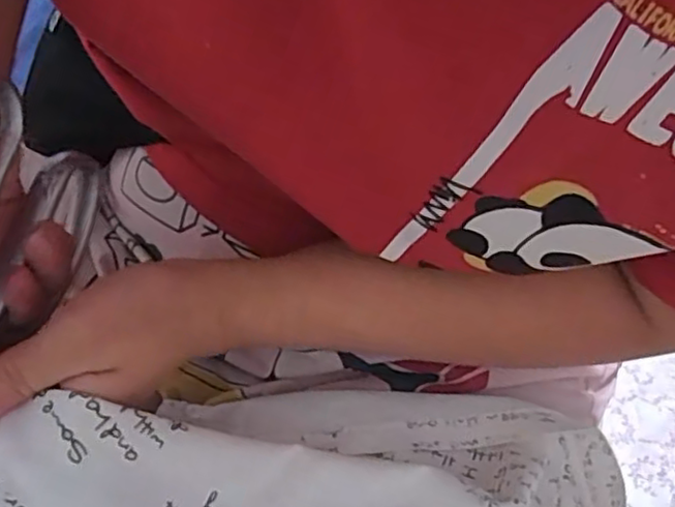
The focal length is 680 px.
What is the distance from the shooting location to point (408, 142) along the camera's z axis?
0.731 feet

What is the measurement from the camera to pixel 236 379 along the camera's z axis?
36.4 centimetres

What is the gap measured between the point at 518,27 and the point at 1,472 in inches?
8.76

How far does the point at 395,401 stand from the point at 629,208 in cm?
15.8

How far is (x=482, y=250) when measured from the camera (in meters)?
0.245

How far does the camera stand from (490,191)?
0.717 feet

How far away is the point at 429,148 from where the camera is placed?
8.66 inches

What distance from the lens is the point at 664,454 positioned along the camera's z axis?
43.1cm

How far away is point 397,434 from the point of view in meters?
0.313

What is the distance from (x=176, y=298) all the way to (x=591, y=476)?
214 mm

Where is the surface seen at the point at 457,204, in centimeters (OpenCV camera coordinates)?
(4.0, -1.6, 22.9)

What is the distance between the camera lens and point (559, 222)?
8.75 inches

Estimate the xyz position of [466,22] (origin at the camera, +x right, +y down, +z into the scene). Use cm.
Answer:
(3.6, -6.5, 19.7)

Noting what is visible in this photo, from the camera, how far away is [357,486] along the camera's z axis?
0.286m

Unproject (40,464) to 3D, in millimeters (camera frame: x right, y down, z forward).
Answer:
(-106, 76, 237)
